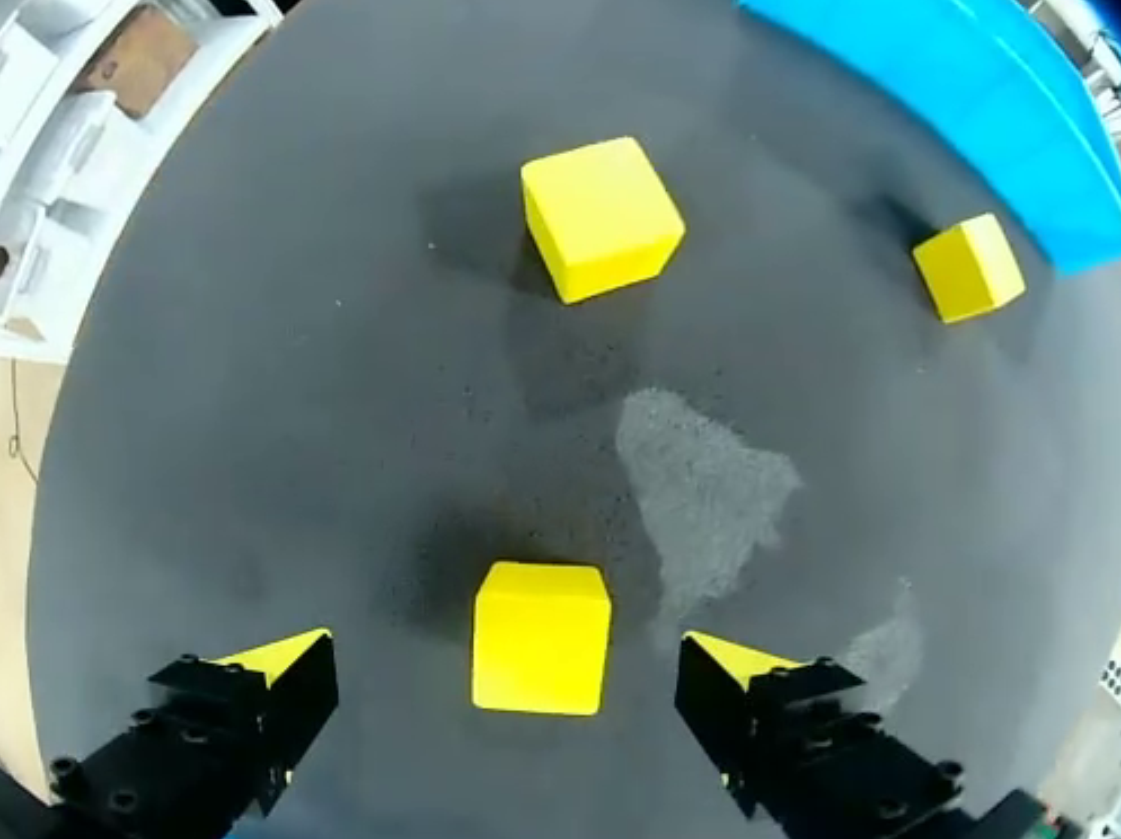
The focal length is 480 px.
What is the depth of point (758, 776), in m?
0.064
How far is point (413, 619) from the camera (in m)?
0.136
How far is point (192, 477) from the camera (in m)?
0.142
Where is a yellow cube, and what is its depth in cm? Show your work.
Location: (540, 614)
Edges: (475, 634), (606, 642)
Span in the image = √((606 - 475)² + (642 - 634)²) = 131 px
True span ≈ 2.9 cm
Depth = focal length × true span / span in the image = 480 × 2.9 / 131 = 10.6 cm
